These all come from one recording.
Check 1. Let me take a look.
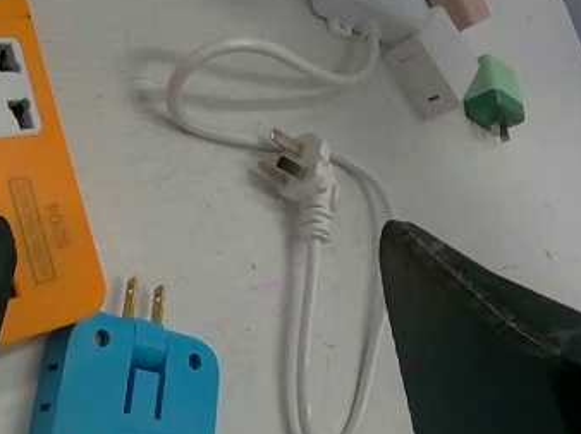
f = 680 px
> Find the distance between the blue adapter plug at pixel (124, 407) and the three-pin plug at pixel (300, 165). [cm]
Around 13.7 centimetres, point to point.
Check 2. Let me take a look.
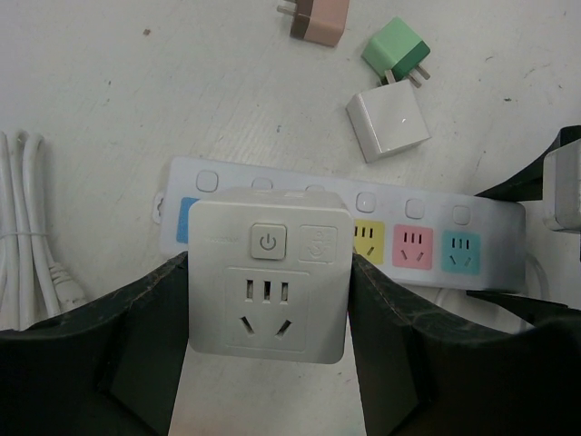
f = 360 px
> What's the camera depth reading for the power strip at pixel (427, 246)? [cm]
About 28.8 centimetres.
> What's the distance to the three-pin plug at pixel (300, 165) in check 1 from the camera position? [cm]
31.4 centimetres, roughly.
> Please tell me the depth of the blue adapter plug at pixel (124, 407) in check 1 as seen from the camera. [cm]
The camera is 22.8 centimetres from the blue adapter plug at pixel (124, 407) in check 1.
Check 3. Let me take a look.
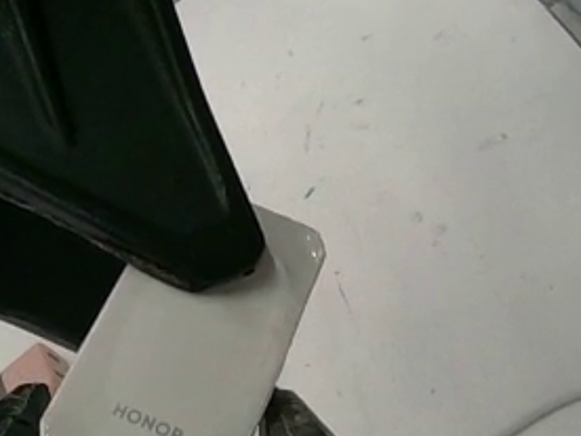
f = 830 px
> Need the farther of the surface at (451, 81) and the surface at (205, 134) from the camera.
The surface at (451, 81).
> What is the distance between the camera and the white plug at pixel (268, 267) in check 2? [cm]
It's 12.7 centimetres away.
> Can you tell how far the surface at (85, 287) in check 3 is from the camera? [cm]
18.2 centimetres or so.
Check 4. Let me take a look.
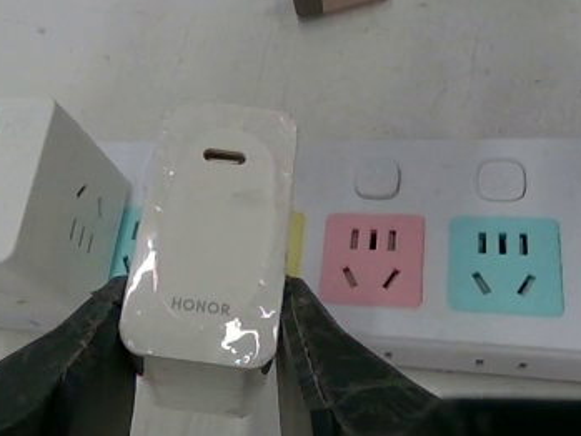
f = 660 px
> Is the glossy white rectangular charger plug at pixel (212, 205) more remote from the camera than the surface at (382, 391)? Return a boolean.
true
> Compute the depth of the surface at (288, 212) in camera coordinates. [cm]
I'd say 12.7 centimetres.
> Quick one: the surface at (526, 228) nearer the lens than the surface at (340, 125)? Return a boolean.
true
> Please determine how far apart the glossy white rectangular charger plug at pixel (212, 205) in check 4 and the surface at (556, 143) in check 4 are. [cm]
About 15.3 centimetres apart.
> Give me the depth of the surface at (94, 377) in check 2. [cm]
7.0 centimetres or so.
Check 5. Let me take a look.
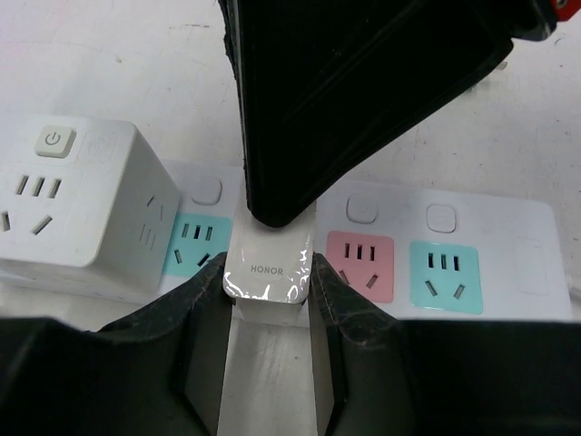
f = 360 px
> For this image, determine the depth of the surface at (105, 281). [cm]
Estimated at 13.2 centimetres.
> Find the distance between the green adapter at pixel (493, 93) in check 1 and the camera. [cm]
It's about 49.0 centimetres away.
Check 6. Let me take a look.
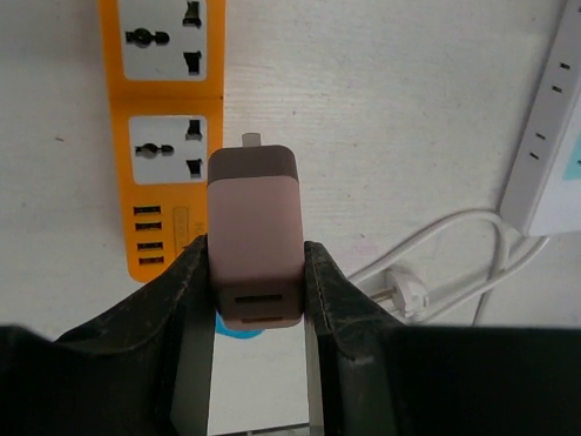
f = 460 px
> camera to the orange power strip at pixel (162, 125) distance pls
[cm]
I'd say 20.1 centimetres.
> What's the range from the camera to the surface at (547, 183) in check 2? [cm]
17.4 centimetres, roughly.
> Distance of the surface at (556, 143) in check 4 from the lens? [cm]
I'd say 23.2 centimetres.
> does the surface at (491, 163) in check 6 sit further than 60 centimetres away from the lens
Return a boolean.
false
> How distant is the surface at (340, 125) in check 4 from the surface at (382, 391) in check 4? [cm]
They're about 21.4 centimetres apart.
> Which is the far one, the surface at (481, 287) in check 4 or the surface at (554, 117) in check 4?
The surface at (554, 117) in check 4 lies farther out.
